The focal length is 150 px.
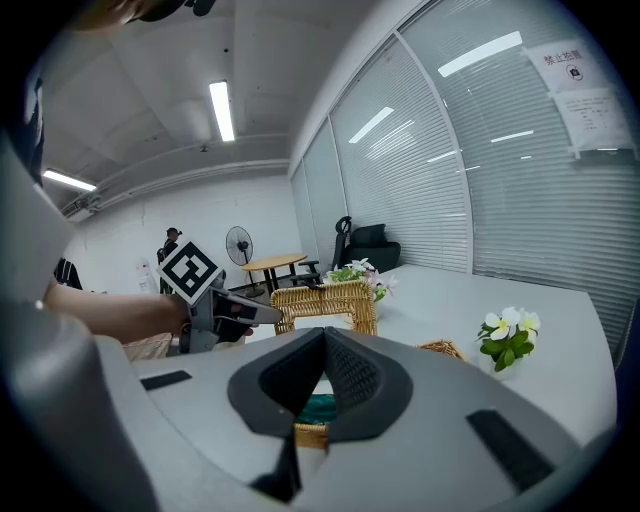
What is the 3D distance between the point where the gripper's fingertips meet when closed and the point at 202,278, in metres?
0.152

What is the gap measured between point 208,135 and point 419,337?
3.999m

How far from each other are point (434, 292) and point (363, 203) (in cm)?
98.5

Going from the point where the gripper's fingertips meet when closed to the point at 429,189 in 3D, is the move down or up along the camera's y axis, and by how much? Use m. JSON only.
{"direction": "up", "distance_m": 0.420}

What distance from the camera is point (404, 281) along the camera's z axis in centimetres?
70.4

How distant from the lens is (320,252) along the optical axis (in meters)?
2.599

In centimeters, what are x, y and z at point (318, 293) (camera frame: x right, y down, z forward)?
(-0.6, 6.4, 24.2)

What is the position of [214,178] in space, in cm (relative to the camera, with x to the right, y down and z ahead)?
(-253.9, -178.1, 289.7)

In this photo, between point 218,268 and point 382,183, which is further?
point 382,183

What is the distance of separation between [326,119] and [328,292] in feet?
6.845

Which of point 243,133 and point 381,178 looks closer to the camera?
point 381,178

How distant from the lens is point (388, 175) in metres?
0.960

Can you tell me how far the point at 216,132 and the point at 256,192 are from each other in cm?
156.3

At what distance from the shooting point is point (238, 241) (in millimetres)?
2729

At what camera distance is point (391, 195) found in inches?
38.70

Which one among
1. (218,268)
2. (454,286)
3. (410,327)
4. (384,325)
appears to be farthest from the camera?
(454,286)

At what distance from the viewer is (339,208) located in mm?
1704

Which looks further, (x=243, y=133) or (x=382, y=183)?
(x=243, y=133)

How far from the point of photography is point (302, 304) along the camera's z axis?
24.5cm

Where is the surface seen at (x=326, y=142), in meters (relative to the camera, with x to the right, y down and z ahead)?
(0.049, -1.374, 1.614)

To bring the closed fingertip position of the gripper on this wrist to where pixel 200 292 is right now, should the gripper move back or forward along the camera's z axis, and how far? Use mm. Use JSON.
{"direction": "forward", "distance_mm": 45}

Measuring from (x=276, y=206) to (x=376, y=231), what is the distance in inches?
116.30

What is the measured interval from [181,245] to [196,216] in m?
3.929

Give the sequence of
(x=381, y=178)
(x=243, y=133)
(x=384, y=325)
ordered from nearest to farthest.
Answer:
(x=384, y=325) < (x=381, y=178) < (x=243, y=133)

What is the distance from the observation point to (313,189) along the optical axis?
2.287 m

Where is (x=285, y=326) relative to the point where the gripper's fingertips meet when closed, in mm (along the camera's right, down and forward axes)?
(-56, 71, 134)

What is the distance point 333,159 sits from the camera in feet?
5.191
